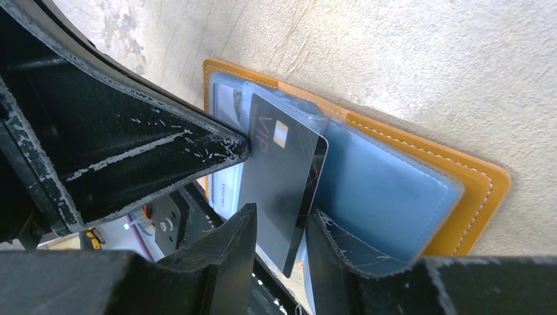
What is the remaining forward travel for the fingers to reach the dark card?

0.7 centimeters

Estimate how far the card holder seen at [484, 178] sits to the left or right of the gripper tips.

Right by 6.6 centimeters

